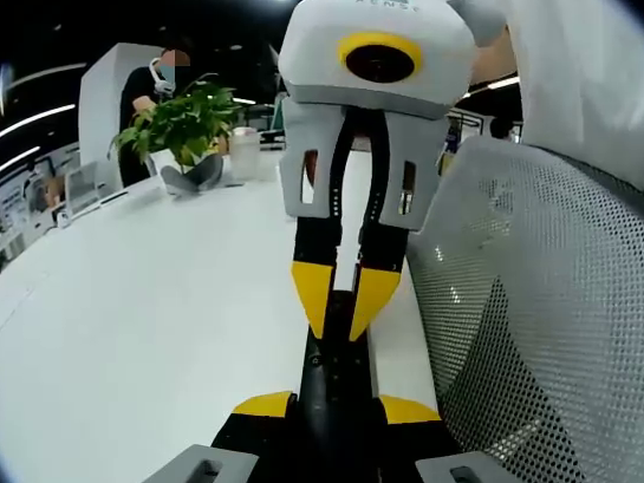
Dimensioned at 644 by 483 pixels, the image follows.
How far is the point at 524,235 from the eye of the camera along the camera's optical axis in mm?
122

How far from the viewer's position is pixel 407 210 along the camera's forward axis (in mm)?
119

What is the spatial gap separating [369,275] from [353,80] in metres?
0.092

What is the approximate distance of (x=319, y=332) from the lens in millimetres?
137

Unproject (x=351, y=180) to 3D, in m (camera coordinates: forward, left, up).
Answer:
(0.640, -0.075, 0.162)

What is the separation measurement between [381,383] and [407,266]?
14.3cm

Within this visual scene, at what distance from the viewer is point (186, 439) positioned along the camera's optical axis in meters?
0.088

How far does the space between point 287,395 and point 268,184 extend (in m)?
0.544

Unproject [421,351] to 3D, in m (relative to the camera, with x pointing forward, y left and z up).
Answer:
(0.147, -0.067, -0.073)

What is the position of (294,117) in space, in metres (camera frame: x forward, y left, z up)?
(0.112, 0.014, 0.061)

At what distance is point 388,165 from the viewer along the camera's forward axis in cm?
11.7

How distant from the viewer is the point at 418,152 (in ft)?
0.361

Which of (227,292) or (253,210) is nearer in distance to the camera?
(227,292)

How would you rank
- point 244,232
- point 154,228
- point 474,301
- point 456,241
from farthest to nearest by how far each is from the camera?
point 154,228 → point 244,232 → point 456,241 → point 474,301

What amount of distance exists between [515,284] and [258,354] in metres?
0.170

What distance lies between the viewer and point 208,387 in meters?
0.122

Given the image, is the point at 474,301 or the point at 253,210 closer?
the point at 474,301

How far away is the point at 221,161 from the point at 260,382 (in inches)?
23.24

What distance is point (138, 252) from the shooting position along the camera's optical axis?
290mm

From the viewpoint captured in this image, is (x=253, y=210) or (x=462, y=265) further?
(x=253, y=210)

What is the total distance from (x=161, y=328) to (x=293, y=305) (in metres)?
0.115

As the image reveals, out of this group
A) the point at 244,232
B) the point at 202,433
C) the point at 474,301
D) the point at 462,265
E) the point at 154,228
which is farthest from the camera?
the point at 154,228

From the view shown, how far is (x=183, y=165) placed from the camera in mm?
586
